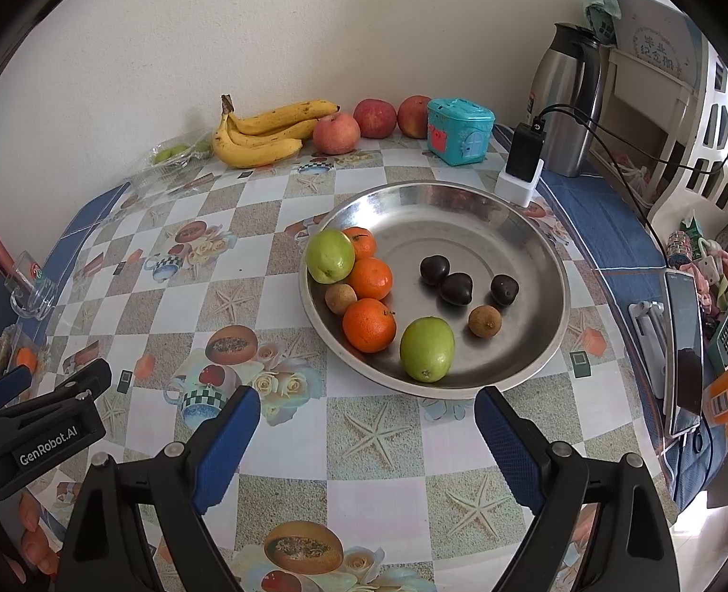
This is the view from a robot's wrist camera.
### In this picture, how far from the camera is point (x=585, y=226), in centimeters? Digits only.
30.3

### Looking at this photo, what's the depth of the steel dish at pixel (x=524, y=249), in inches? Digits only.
10.3

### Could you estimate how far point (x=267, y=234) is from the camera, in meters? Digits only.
0.318

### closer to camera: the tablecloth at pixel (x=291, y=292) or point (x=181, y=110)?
tablecloth at pixel (x=291, y=292)

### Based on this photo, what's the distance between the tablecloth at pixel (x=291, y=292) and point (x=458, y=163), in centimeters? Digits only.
30.2

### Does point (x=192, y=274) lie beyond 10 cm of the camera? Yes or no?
yes

